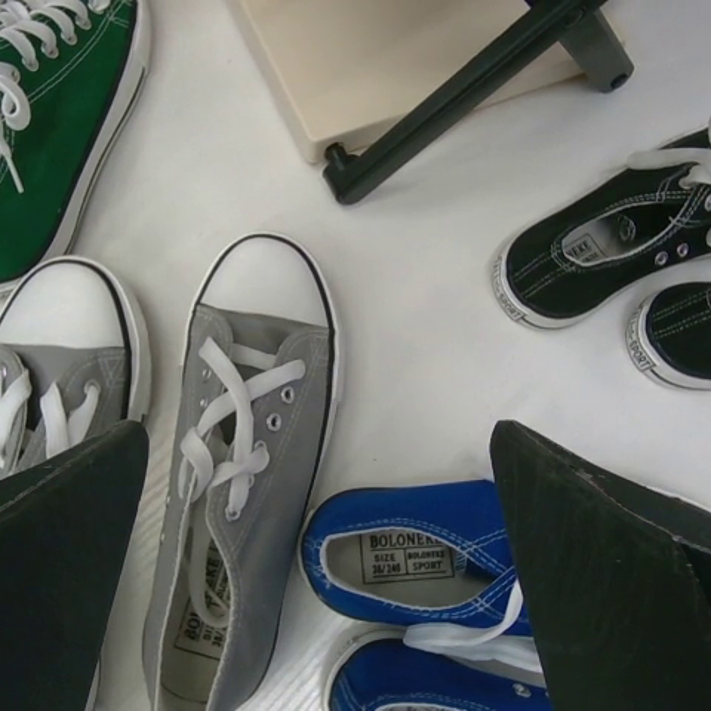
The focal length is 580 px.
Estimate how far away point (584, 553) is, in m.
0.10
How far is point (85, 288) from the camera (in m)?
0.30
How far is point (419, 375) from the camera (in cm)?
35.2
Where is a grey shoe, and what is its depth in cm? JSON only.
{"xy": [261, 359], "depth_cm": 29.6}
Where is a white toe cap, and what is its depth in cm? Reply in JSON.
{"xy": [267, 277], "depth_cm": 31.4}
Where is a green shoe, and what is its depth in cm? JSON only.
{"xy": [40, 95], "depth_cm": 31.8}
